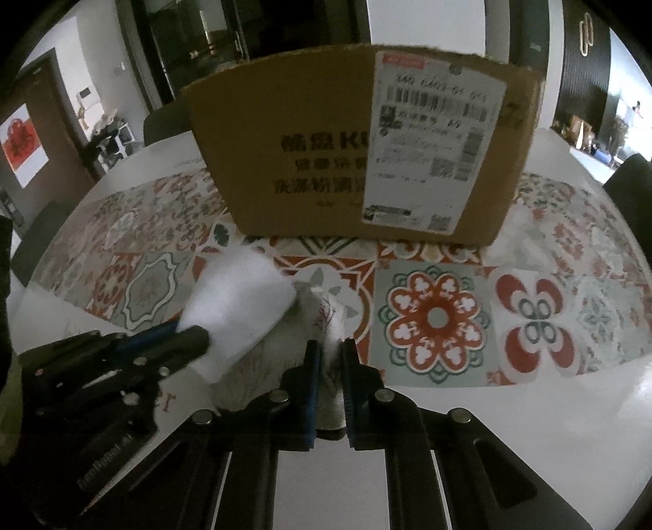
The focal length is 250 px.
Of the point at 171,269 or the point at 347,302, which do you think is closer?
the point at 347,302

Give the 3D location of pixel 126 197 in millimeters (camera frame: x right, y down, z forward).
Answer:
(-431, -178, 382)

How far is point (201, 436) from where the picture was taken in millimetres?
58

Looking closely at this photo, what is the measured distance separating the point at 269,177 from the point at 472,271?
0.565ft

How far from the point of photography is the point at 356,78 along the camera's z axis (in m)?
0.10

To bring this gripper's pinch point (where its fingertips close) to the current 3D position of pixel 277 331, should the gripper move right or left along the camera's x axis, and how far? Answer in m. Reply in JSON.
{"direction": "left", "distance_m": 0.032}

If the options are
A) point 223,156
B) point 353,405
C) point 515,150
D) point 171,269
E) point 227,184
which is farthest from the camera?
point 171,269

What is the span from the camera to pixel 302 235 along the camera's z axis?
223 millimetres

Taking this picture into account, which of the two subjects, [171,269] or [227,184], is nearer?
[227,184]

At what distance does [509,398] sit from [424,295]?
99mm

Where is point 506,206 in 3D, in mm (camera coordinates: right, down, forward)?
(131, -55, 146)

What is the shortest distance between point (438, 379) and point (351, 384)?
84 millimetres

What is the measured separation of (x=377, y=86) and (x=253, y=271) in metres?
0.13

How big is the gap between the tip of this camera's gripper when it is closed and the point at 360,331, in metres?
0.04

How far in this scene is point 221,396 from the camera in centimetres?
14.5

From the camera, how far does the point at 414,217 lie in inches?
6.91

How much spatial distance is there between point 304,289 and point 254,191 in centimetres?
9.3

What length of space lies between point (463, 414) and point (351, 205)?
0.15 metres

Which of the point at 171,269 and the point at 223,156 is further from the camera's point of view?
the point at 171,269

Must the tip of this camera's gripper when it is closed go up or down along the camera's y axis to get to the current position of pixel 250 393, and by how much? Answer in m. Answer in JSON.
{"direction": "down", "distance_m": 0.036}

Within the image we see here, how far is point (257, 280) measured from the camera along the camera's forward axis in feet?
0.47

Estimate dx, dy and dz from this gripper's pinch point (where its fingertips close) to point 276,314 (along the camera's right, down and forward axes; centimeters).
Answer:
(-3.2, -1.7, 1.5)

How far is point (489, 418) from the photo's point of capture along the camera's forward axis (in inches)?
4.62

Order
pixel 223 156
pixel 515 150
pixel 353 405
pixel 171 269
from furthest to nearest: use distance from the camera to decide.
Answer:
pixel 171 269
pixel 223 156
pixel 515 150
pixel 353 405

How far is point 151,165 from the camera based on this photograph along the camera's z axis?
45.8 cm

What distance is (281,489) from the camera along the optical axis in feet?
0.36

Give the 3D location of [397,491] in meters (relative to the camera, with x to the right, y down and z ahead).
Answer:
(0.016, 0.049, 0.042)
